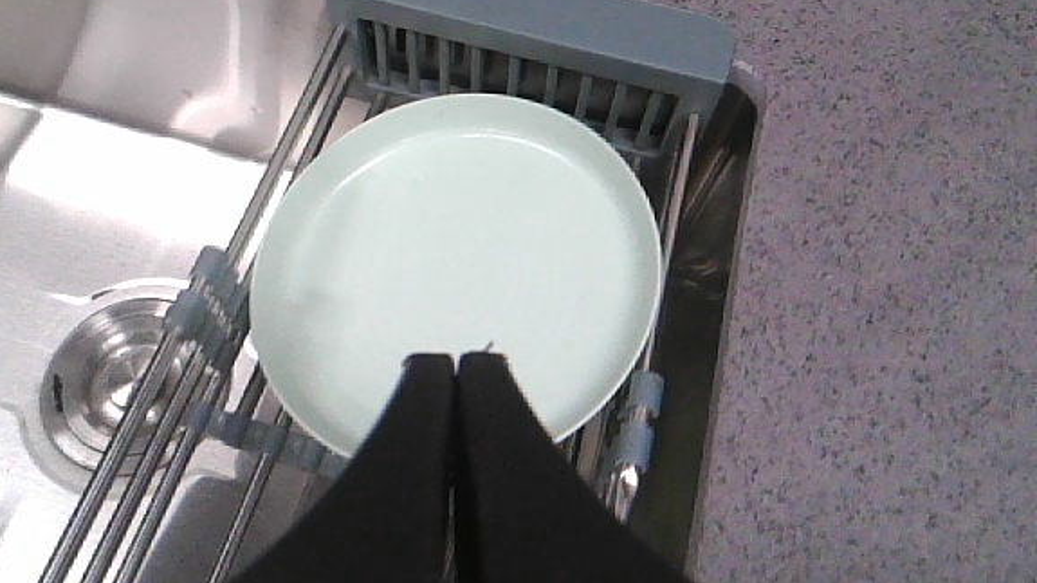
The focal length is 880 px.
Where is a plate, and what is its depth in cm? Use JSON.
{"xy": [466, 222], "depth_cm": 39.7}
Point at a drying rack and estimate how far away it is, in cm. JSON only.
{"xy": [430, 24], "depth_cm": 41.3}
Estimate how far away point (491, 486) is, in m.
0.082
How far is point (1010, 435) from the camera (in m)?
0.320
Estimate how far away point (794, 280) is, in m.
0.350
